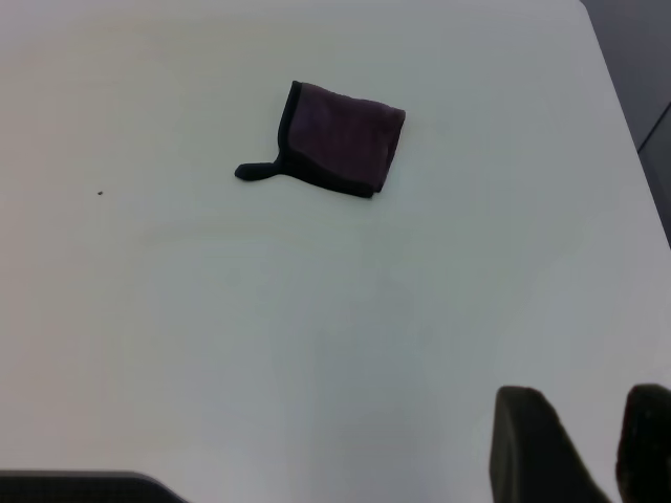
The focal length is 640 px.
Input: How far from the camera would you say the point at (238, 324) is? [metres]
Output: 0.525 m.
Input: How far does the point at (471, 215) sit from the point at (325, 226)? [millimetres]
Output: 138 mm.
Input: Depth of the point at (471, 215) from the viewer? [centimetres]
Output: 59.7 cm.
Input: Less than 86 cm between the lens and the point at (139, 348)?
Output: Yes.
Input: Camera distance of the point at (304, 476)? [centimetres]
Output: 46.8 cm.
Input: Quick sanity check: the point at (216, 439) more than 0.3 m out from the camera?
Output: Yes.
